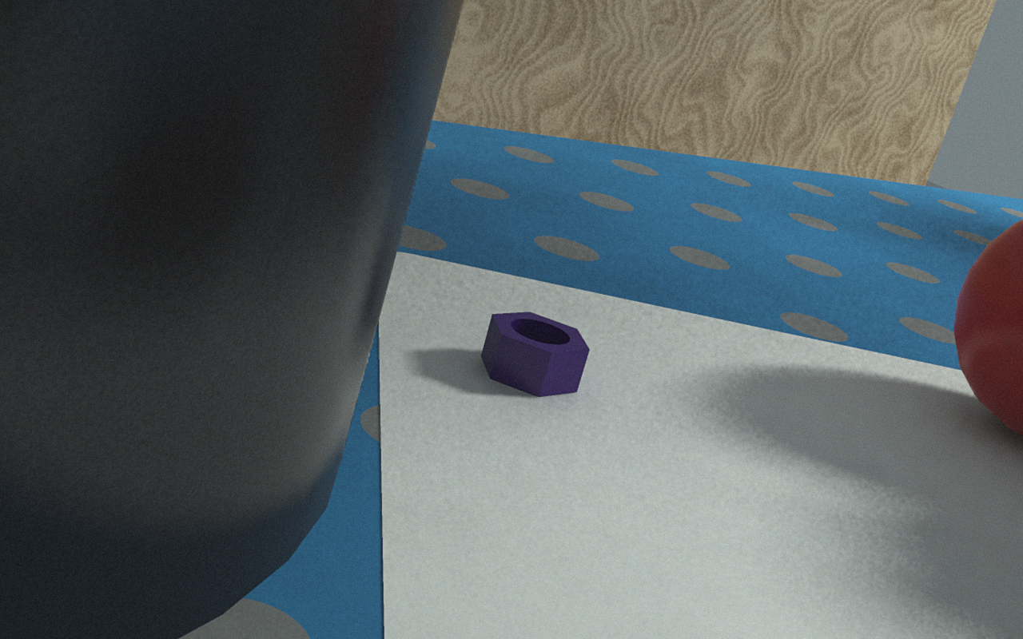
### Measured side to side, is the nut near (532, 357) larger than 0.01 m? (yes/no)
Yes.

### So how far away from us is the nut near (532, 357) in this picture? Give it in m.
About 0.250 m.

